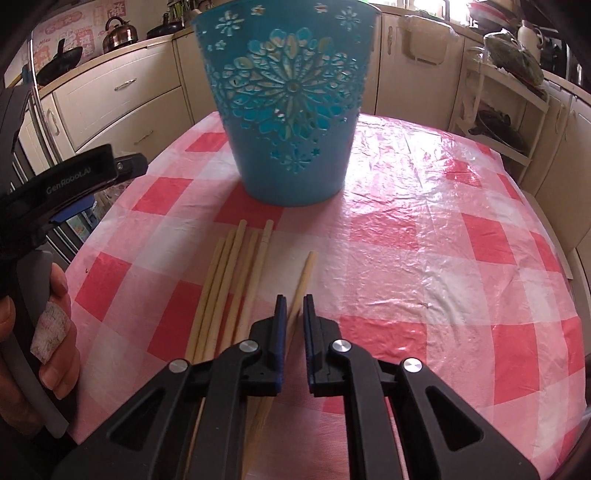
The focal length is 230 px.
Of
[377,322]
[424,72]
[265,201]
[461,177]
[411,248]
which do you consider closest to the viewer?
[377,322]

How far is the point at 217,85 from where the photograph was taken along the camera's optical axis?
0.115m

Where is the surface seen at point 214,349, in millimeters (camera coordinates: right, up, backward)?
(-46, -59, -114)

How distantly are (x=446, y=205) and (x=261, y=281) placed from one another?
185mm

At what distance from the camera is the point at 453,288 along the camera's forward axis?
0.130 m

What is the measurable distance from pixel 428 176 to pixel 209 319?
251 millimetres

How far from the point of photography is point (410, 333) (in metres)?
0.116

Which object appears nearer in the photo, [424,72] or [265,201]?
[265,201]

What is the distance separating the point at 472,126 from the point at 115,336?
1089mm

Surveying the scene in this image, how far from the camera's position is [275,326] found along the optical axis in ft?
0.307

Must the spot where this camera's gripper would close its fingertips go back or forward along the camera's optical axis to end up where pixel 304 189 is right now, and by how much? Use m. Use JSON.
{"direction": "forward", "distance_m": 0.044}

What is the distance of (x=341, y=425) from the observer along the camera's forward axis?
0.087 meters

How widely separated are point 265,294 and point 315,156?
99 mm

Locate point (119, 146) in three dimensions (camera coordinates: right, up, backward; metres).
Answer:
(-0.879, 0.499, -0.789)

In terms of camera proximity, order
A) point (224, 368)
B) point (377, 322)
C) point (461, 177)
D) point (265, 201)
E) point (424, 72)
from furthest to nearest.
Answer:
1. point (424, 72)
2. point (461, 177)
3. point (265, 201)
4. point (377, 322)
5. point (224, 368)

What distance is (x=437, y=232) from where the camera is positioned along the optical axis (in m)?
0.164

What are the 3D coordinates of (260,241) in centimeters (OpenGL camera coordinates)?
(-2.6, 0.4, -16.6)

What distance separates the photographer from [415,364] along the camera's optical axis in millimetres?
64

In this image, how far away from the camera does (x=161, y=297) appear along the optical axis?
136mm

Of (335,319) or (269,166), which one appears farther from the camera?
(269,166)

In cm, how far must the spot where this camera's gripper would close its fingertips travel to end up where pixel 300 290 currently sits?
1.4

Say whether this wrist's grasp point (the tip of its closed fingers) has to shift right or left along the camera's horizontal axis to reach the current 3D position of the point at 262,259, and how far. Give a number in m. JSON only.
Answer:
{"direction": "left", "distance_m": 0.024}

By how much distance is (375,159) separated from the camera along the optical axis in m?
0.234

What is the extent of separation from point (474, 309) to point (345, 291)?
3.80 inches

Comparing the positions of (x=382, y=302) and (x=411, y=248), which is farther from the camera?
(x=411, y=248)

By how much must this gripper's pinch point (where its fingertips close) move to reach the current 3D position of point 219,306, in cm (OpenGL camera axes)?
(-4.8, 0.0, -0.2)

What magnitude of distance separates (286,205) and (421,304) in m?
0.129
